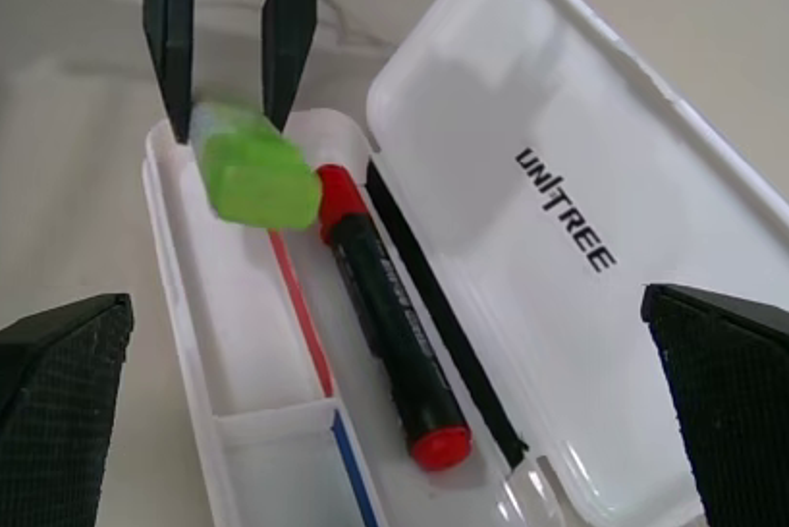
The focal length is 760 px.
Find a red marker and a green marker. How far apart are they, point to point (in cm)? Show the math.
Red marker: pixel (433, 423), depth ~ 21.5 cm
Green marker: pixel (257, 178), depth ~ 21.0 cm
Offset in the image plane ~ 8.4 cm
Depth offset = 21.5 - 21.0 = 0.5 cm
Distance = sqrt(offset in the image plane**2 + depth offset**2) = sqrt(8.4**2 + 0.5**2) = 8.4 cm
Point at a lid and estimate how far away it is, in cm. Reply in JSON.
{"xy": [558, 186], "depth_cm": 22.3}
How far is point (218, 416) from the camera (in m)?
0.225
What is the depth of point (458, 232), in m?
0.259
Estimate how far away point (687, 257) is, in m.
0.186
